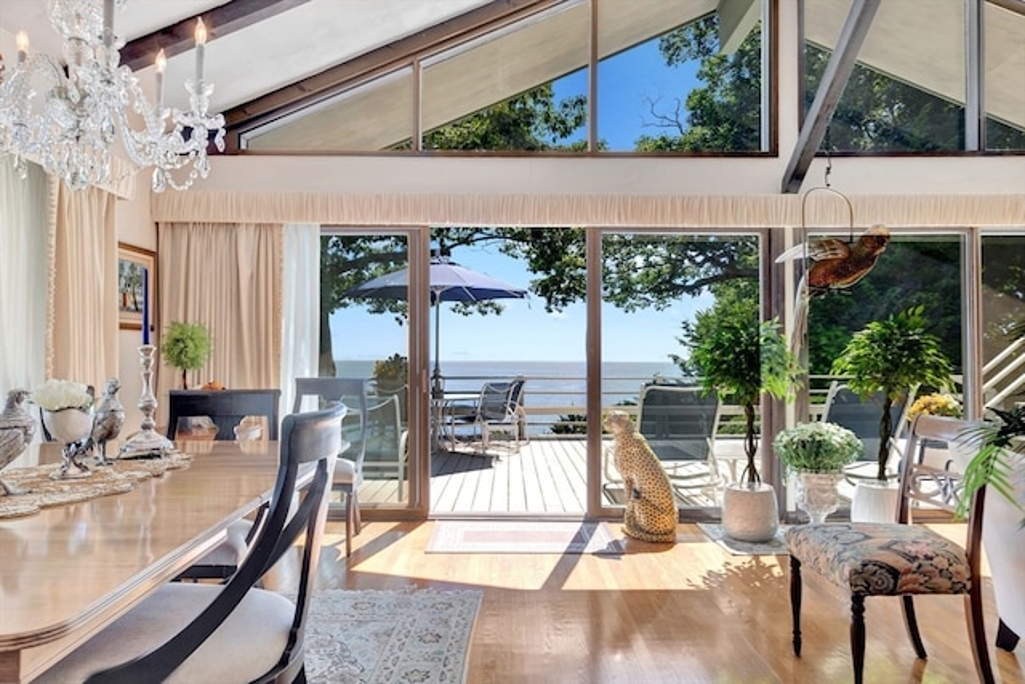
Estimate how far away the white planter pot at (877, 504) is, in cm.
356.8
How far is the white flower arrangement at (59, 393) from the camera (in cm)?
163.6
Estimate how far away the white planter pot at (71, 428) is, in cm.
166.4
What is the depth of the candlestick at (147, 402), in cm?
203.6
